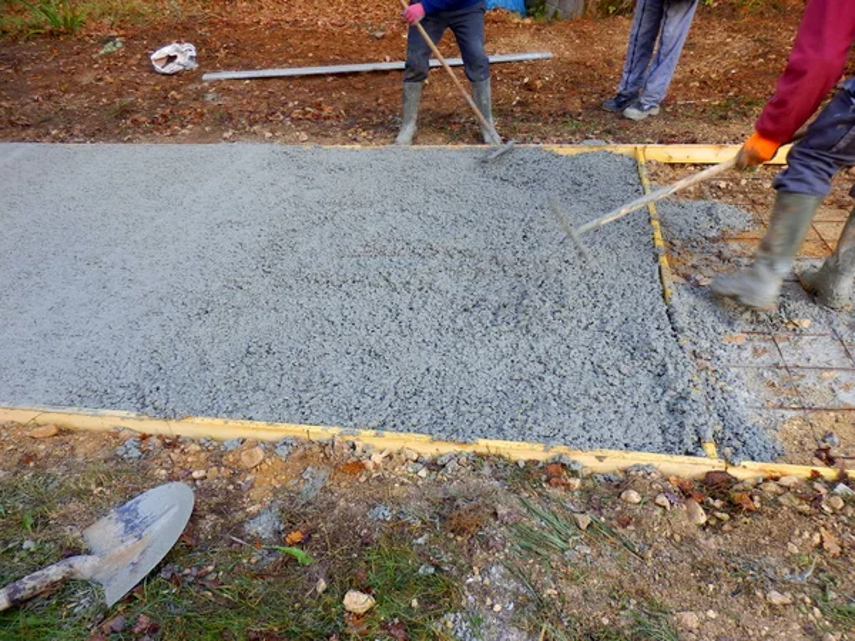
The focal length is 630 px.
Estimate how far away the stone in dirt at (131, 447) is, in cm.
201.0
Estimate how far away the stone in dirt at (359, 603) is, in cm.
155.2
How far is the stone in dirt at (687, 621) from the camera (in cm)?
149.2
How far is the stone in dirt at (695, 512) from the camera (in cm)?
172.4
